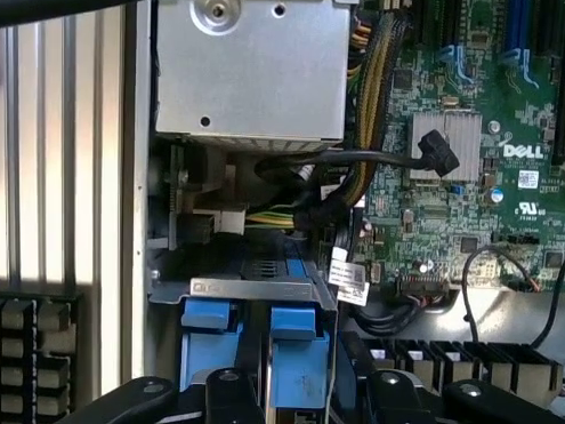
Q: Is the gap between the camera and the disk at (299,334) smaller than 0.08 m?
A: no
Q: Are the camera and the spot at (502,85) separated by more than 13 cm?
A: yes
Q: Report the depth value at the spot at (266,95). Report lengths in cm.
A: 15 cm
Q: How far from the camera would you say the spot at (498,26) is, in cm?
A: 29 cm
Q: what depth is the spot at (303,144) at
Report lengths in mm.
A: 168 mm
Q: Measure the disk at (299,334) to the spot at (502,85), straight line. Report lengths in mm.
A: 232 mm
